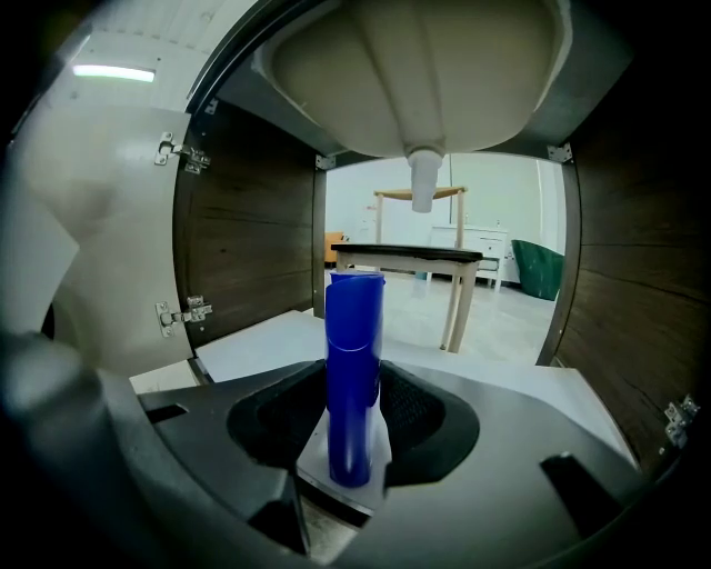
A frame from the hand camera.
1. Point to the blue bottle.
(352, 367)
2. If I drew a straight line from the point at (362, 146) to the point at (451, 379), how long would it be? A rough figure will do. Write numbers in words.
forty-three centimetres
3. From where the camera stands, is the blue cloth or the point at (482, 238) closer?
can't see any blue cloth
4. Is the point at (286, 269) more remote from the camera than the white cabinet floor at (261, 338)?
yes
